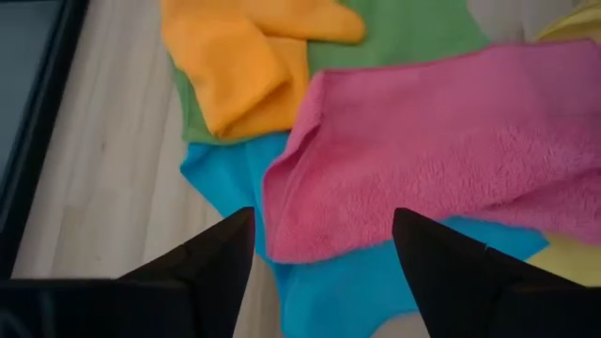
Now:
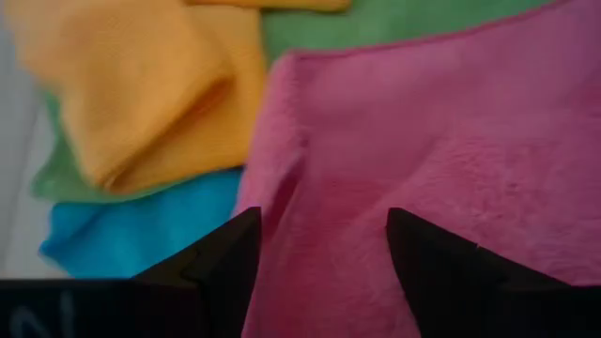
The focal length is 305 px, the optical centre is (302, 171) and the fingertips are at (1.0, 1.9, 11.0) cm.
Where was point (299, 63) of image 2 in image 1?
[327, 75]
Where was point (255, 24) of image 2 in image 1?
[304, 50]
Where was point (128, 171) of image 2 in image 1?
[231, 128]
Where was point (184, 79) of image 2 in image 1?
[265, 80]
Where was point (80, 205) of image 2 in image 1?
[202, 144]
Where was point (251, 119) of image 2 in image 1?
[298, 104]
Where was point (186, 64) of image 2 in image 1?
[266, 72]
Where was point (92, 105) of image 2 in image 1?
[217, 91]
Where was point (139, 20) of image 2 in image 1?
[241, 44]
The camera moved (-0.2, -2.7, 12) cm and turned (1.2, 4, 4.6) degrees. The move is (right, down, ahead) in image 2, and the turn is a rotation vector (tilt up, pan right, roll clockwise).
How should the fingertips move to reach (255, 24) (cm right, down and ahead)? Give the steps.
Same point in image 1: (304, 50)
Lens distortion: small
Corrected for the turn = (304, 50) rotated by (-1.2, -4, -4.6) degrees = (273, 58)
Parallax in y = 58 − 24 = 34 px
Pixels from centre = 58 − 171 = -113 px
Depth = (focal length × move down − pixels from centre × move ahead) / parallax = (305 × (-2.7) − (-113) × 12) / 34 = (-823.5 − (-1356)) / 34 = 532.5 / 34 = 15.7 cm
Right of the camera = (x − centre x) × depth / focal length = (255 − 302) × 15.7 / 305 = -2.4 cm
Down from the camera = (y − centre y) × depth / focal length = (24 − 171) × 15.7 / 305 = -7.6 cm
Offset = (right, down, depth) − fingertips = (-2.4, -7.6, 15.7) − (1.0, 1.9, 11.0) = (-3.4, -9.5, 4.7) cm
Between the fingers? no
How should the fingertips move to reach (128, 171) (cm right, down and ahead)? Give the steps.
Same point in image 1: (231, 128)
Lens distortion: small
Corrected for the turn = (231, 128) rotated by (-1.2, -4, -4.6) degrees = (205, 141)
Parallax in x = 205 − 128 = 77 px
Pixels from centre = 205 − 302 = -97 px
Depth = (focal length × move right − pixels from centre × move ahead) / parallax = (305 × (-0.2) − (-97) × 12) / 77 = (-61 − (-1164)) / 77 = 1103 / 77 = 14.3 cm
Right of the camera = (x − centre x) × depth / focal length = (128 − 302) × 14.3 / 305 = -8.2 cm
Down from the camera = (y − centre y) × depth / focal length = (171 − 171) × 14.3 / 305 = 0.0 cm
Offset = (right, down, depth) − fingertips = (-8.2, 0.0, 14.3) − (1.0, 1.9, 11.0) = (-9.2, -1.9, 3.3) cm
Between the fingers? no
